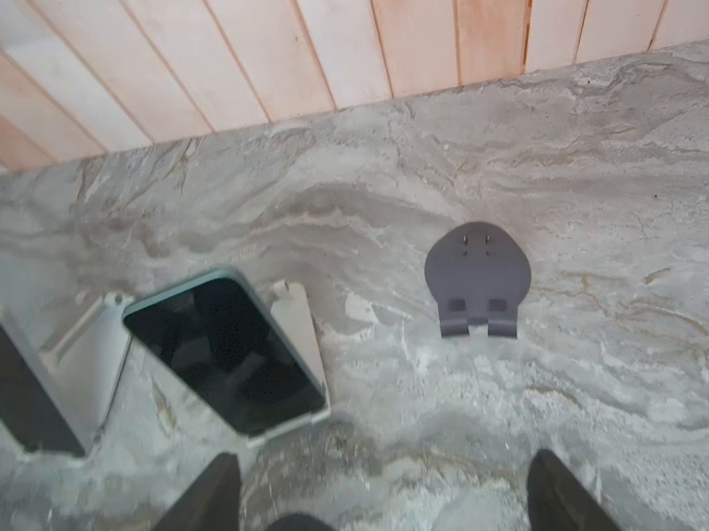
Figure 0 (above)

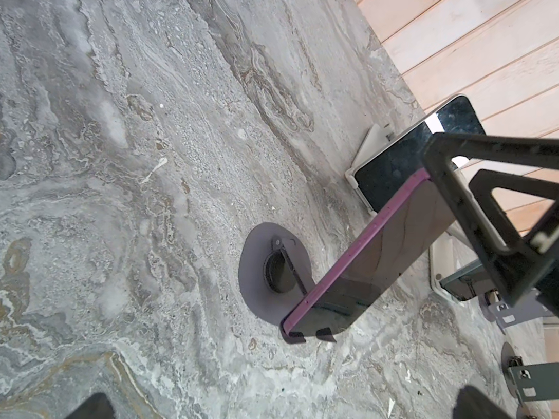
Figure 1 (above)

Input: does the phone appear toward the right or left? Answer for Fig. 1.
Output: right
